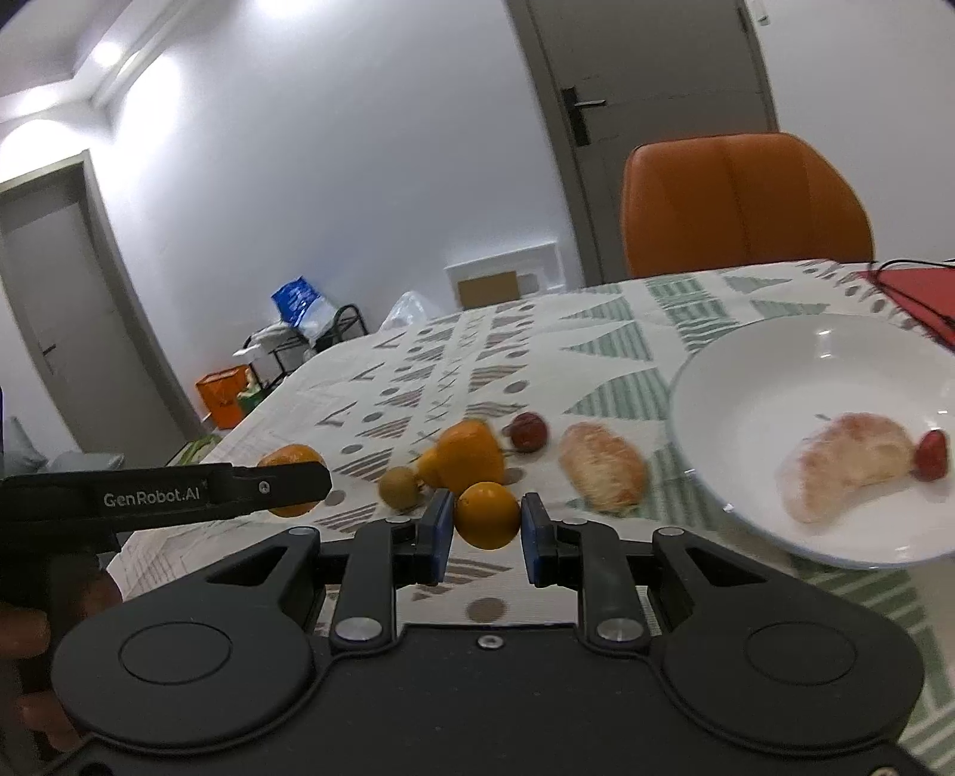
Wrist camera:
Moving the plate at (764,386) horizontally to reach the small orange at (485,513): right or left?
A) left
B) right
A) left
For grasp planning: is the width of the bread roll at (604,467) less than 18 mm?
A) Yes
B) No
B) No
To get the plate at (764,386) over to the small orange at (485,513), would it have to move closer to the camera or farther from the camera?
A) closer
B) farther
A) closer
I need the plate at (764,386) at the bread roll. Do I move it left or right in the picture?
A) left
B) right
A) left
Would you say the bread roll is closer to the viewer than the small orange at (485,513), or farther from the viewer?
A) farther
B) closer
A) farther
